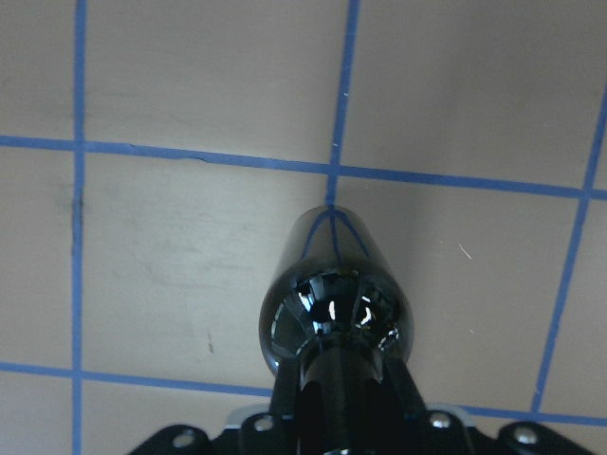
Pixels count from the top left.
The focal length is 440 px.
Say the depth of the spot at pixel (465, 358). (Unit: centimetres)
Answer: 45.0 centimetres
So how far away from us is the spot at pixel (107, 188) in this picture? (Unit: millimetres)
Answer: 421 millimetres
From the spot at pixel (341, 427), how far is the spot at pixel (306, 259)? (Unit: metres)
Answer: 0.105 metres
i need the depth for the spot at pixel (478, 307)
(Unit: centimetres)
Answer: 43.9 centimetres
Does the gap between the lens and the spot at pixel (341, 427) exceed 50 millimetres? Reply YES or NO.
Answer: YES
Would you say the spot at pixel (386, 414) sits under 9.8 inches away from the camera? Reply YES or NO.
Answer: YES
